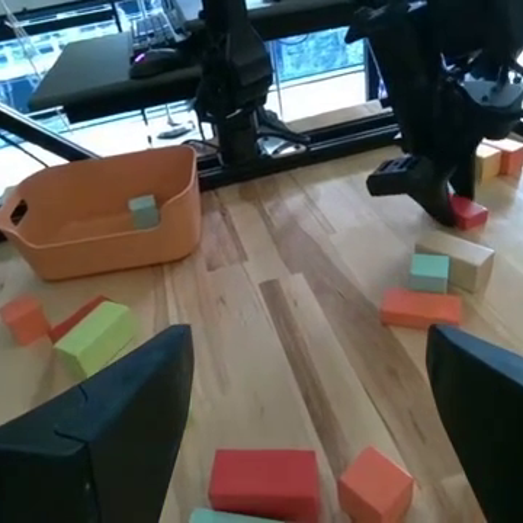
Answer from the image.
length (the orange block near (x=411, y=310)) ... 61 millimetres
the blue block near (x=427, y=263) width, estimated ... 30 millimetres
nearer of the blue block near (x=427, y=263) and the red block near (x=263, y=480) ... The red block
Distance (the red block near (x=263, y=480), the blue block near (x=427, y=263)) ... 224 millimetres
